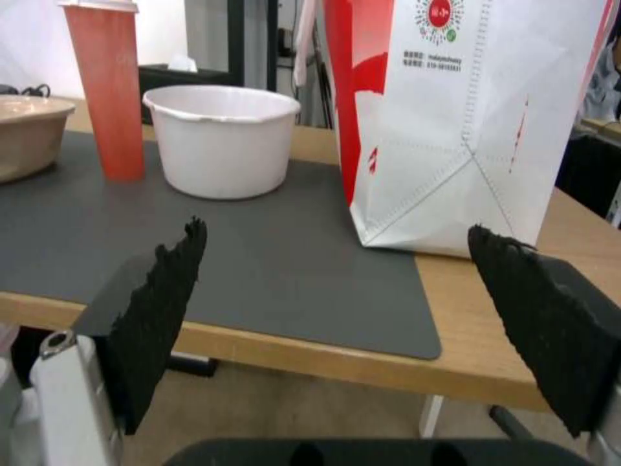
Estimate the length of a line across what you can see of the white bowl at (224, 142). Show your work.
Real size ≈ 18.3 cm
Endpoints: (158, 142), (290, 142)
Apparent size = 290 − 158 = 132 px
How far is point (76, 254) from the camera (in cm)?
32.0
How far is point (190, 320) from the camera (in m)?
0.269
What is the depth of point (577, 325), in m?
0.077
